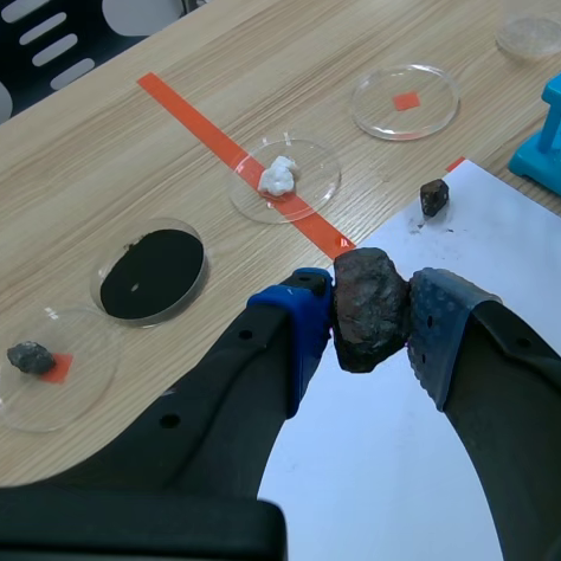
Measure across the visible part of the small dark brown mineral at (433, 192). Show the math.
Physical size ≈ 2.2 cm
Endpoints: (432, 181), (436, 212)
Size in the image = √((436 - 432)² + (212 - 181)²) = 31 px
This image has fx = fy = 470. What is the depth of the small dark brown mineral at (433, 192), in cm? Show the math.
Distance from the camera = focal length · physical size / size in the image = 470 · 2.2 / 31 = 33.4 cm
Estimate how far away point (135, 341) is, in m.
0.324
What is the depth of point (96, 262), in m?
0.367
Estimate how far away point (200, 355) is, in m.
0.310
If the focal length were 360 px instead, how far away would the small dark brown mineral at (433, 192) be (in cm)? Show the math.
Distance from the camera = focal length · physical size / size in the image = 360 · 2.2 / 31 = 25.5 cm
